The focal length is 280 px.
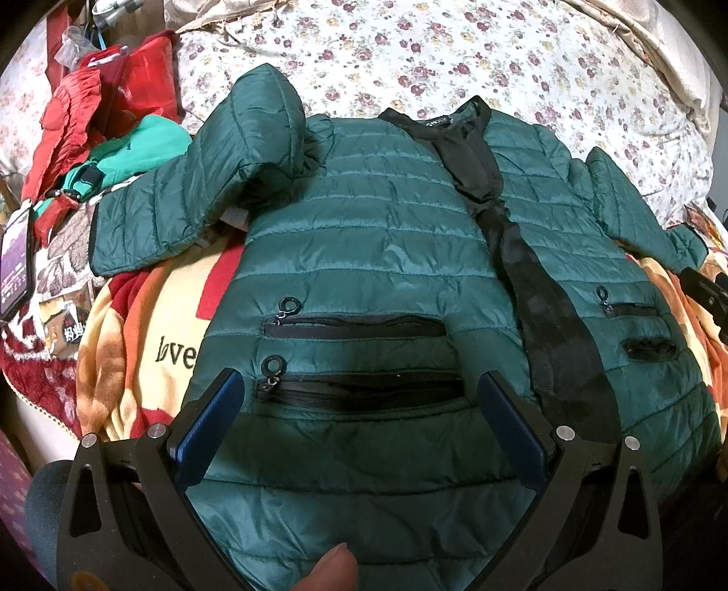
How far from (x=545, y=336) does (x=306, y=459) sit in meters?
0.15

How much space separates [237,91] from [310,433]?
0.935 feet

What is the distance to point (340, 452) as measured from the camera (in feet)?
0.38

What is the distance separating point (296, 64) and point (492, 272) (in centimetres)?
52.0

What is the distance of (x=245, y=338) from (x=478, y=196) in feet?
0.87

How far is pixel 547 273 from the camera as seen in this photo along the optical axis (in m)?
0.20

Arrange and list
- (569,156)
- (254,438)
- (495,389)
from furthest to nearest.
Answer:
(569,156) → (254,438) → (495,389)

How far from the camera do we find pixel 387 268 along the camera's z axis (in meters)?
0.19

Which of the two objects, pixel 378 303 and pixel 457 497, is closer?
pixel 457 497

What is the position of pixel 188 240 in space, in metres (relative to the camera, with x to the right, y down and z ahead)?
(-0.143, -0.048, 0.199)

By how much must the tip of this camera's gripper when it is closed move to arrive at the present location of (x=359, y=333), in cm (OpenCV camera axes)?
(0.0, -1.6, 2.4)

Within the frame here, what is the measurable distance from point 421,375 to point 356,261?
0.290 feet

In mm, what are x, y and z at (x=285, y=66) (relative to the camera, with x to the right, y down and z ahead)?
(-145, -450, 390)

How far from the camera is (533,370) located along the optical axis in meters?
0.13

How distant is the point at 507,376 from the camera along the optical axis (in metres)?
0.14

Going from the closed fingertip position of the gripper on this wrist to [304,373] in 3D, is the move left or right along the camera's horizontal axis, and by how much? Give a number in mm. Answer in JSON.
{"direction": "left", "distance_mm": 28}

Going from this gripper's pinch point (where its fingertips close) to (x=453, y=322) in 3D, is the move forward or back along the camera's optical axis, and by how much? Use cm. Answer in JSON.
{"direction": "forward", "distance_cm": 3.0}

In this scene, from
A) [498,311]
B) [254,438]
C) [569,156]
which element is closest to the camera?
[254,438]

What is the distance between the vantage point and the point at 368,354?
0.15m

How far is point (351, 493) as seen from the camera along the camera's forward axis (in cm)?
10.6

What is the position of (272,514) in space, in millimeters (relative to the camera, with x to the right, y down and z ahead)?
(-41, 101, 98)

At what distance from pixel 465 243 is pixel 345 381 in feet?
0.49

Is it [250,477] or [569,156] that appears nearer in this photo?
[250,477]

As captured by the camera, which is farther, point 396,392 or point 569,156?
point 569,156

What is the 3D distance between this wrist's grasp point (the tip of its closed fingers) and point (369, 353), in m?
0.02

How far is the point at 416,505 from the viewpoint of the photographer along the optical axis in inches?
3.99

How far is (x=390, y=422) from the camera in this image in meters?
0.12
